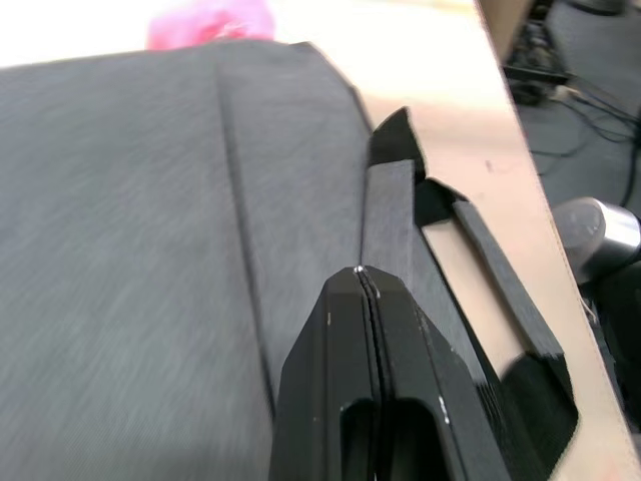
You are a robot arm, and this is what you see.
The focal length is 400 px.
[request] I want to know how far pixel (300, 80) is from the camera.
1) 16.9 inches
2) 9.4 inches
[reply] 2
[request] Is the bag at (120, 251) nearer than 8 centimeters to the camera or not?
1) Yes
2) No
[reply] 2
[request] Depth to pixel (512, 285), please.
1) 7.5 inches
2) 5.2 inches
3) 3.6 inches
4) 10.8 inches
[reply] 1
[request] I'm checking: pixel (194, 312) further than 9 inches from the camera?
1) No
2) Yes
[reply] 1
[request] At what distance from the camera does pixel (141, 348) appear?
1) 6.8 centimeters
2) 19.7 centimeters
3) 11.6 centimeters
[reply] 3
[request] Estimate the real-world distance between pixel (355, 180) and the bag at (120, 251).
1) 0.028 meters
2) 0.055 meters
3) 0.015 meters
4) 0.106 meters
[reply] 4
